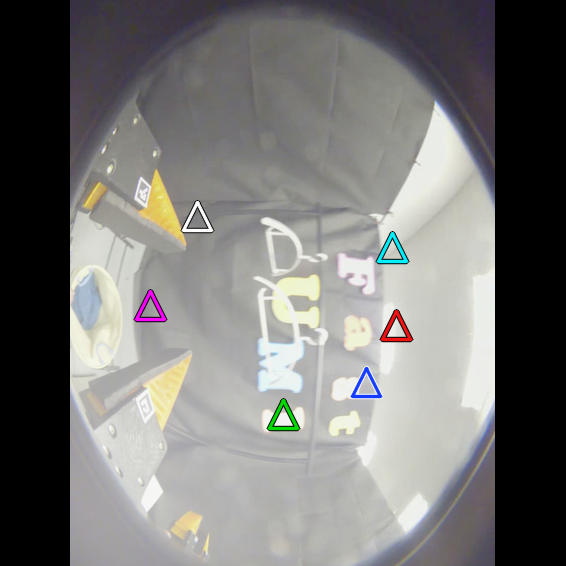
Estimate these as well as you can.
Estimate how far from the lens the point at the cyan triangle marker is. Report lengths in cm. 262.5
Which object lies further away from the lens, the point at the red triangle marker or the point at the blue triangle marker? point at the red triangle marker
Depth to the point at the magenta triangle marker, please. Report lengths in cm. 97.9
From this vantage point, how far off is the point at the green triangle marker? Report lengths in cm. 99.4
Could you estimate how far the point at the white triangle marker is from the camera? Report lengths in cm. 111.9
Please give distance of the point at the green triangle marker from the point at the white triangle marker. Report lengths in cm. 147.7
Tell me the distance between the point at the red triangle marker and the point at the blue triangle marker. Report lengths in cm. 203.7
